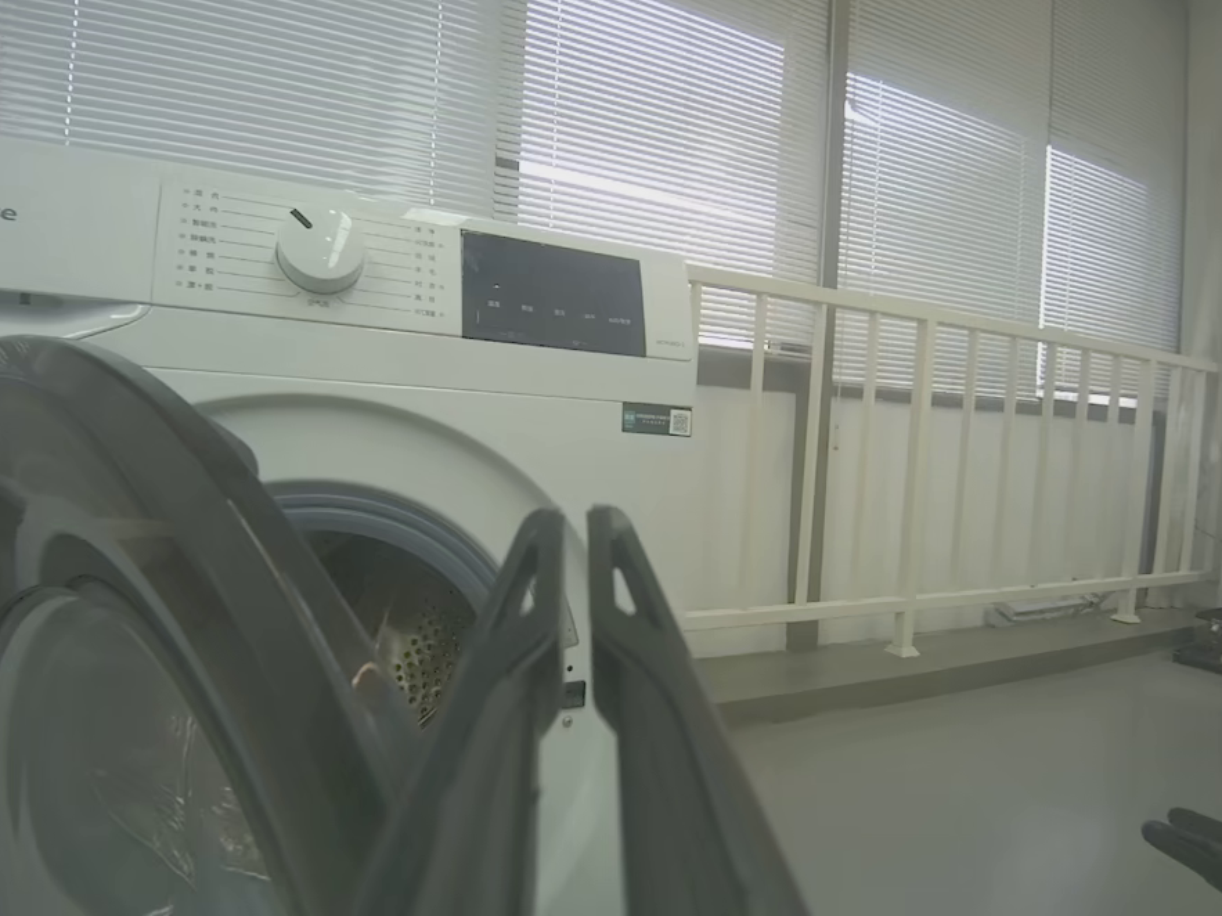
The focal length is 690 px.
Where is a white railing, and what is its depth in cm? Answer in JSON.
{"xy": [948, 537], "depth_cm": 164.9}
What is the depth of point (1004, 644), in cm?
166.1
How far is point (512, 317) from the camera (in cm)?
49.9
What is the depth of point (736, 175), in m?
1.641
